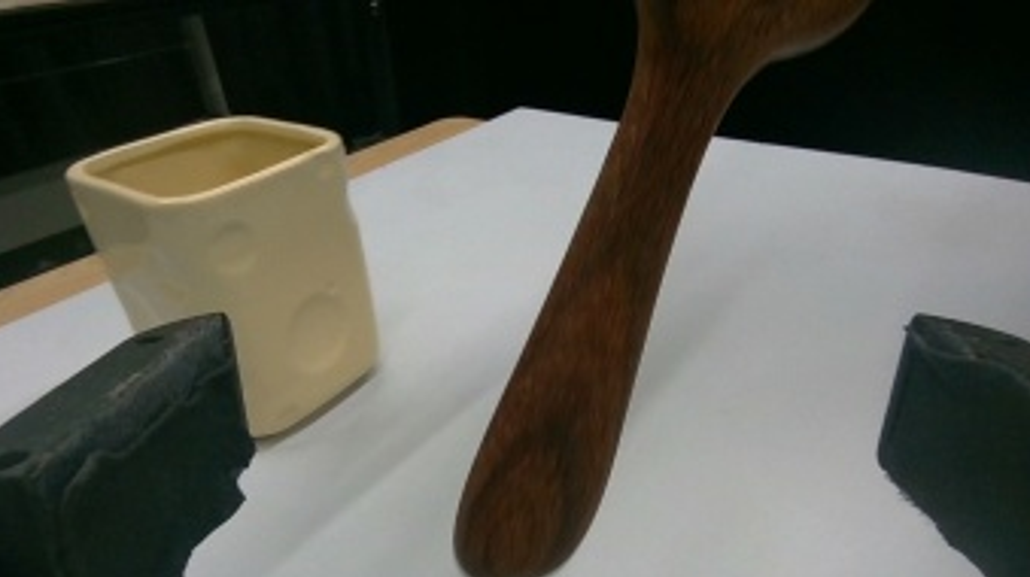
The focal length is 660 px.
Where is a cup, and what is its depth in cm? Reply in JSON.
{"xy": [214, 208], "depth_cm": 21.7}
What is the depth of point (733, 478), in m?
0.25
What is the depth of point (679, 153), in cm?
10.9
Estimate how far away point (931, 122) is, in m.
0.65
